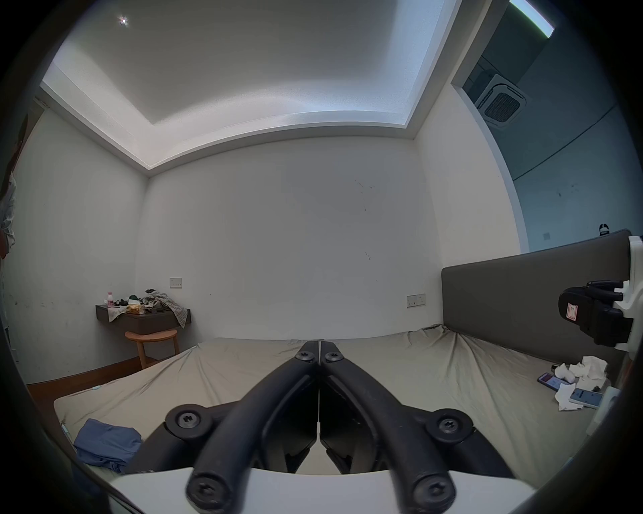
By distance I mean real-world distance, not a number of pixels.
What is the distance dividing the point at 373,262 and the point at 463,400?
46.05 inches

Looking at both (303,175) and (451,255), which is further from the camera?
(303,175)

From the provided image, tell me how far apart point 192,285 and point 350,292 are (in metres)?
1.431

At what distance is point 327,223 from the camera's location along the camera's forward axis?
154.1 cm

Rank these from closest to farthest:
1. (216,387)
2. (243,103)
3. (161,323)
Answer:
(216,387)
(161,323)
(243,103)

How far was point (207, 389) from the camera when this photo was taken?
0.608 m

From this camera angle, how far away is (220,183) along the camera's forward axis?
1624 mm

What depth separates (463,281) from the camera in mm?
1110

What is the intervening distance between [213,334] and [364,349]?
4.233 feet

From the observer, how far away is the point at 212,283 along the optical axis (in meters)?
1.502

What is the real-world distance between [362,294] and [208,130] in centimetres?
240.1

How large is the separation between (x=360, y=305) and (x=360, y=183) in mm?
1034

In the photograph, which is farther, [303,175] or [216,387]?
[303,175]

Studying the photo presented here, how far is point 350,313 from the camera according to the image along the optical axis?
144.4 centimetres

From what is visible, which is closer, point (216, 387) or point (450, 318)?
point (216, 387)

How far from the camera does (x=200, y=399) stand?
524 mm

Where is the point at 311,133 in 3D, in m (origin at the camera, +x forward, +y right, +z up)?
(1.599, -0.102, 1.217)

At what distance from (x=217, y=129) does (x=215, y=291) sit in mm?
1798

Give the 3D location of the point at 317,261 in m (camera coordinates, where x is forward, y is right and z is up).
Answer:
(1.504, -0.030, -0.030)

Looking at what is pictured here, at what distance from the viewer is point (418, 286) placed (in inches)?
57.35

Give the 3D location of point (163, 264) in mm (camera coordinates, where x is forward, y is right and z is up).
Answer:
(1539, -1642, -67)

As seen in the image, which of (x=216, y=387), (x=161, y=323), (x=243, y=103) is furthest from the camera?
(x=243, y=103)

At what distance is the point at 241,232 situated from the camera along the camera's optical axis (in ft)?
5.092
